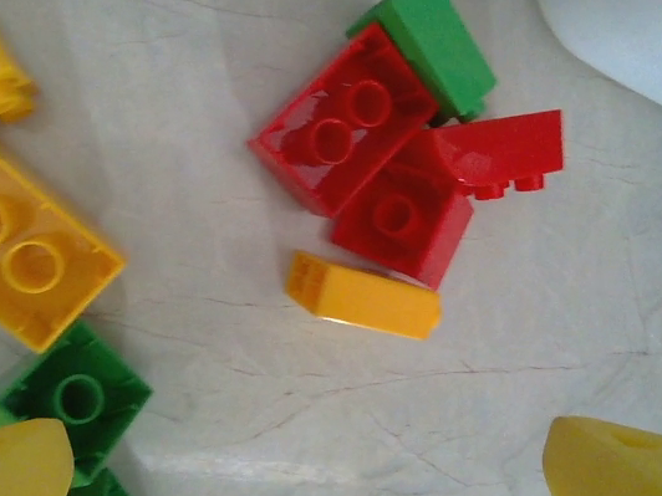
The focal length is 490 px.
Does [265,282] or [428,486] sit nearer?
[265,282]

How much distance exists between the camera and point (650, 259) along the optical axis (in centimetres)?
22.5

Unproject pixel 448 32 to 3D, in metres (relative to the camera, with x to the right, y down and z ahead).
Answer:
(0.032, -0.060, 0.138)

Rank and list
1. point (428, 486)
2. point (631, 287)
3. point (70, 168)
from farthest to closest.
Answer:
1. point (631, 287)
2. point (428, 486)
3. point (70, 168)

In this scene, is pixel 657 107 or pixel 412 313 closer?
pixel 412 313

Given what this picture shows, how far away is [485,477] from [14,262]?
195 mm

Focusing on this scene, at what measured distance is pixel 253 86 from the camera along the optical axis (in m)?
0.152

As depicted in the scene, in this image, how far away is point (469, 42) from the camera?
141 mm

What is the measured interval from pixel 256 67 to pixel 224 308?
0.077 m

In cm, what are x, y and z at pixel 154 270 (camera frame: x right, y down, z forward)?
(-5.4, 0.7, 14.7)

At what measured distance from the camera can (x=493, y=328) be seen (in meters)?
0.198

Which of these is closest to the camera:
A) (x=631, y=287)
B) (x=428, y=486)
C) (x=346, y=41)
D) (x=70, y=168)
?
(x=70, y=168)

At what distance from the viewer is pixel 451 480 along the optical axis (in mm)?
201

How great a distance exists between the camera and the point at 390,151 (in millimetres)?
145

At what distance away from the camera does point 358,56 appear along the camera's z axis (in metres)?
0.142

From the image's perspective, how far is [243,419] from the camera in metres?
0.164

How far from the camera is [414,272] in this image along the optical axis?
0.149 m

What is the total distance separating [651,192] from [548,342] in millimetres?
81

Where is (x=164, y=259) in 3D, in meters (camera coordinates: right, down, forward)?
(-0.051, 0.003, 0.148)

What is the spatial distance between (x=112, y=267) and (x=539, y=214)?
159mm

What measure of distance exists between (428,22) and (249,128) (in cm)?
6.0

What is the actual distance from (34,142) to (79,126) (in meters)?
0.013
